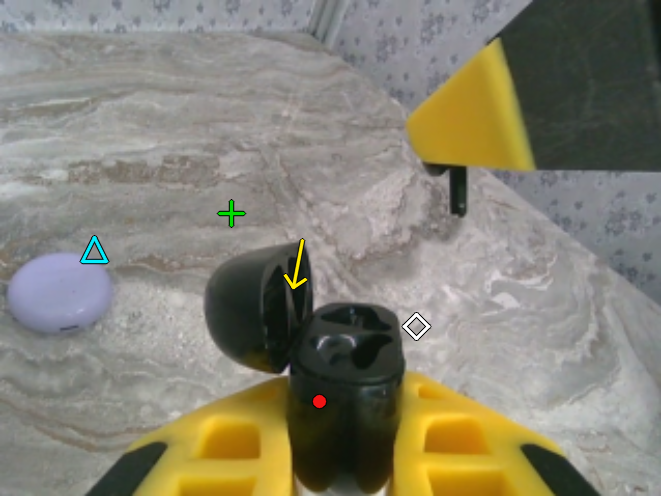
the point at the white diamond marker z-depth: 332 millimeters
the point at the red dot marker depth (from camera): 64 millimeters
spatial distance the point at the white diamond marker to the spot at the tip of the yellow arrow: 258 millimeters
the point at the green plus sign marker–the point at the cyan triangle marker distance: 105 millimeters
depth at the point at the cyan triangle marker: 266 millimeters
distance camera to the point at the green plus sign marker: 336 millimeters
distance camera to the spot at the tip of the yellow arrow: 91 millimeters
